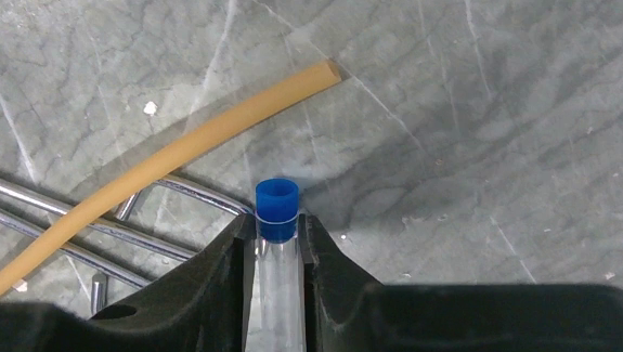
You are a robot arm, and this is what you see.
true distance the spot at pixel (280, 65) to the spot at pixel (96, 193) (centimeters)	7
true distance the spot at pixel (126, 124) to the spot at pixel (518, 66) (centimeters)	11
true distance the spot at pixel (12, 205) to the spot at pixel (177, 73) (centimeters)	8
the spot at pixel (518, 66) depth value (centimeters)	13
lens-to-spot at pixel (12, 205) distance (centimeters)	16
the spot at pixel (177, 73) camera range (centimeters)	13
